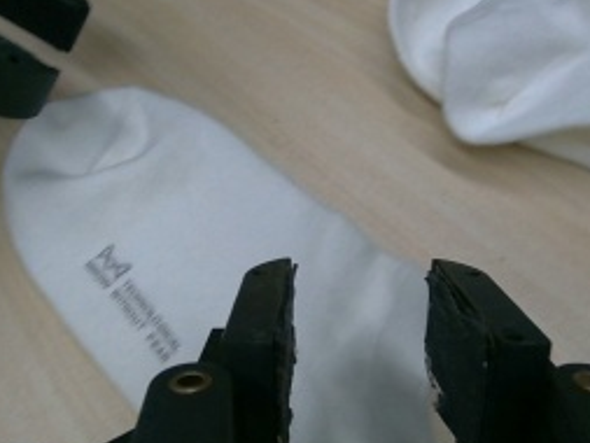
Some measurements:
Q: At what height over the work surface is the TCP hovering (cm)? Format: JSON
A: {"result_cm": 3.5}
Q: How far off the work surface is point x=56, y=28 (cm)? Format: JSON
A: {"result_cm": 2.8}
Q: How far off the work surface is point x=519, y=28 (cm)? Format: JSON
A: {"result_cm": 2.2}
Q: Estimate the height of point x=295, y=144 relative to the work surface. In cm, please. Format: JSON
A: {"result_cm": 0.0}
